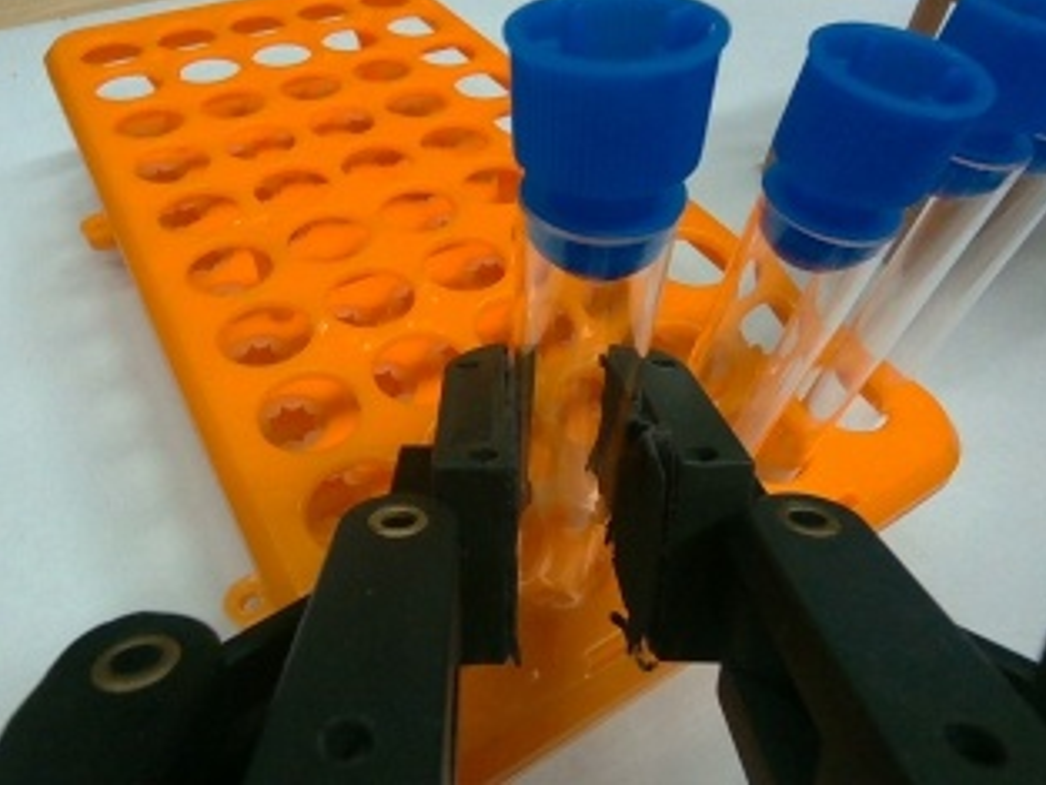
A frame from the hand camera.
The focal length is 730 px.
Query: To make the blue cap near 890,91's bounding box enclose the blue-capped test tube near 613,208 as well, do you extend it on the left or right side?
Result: Left.
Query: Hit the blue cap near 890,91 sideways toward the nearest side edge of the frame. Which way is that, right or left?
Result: Right.
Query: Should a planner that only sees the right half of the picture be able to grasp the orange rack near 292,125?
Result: No.
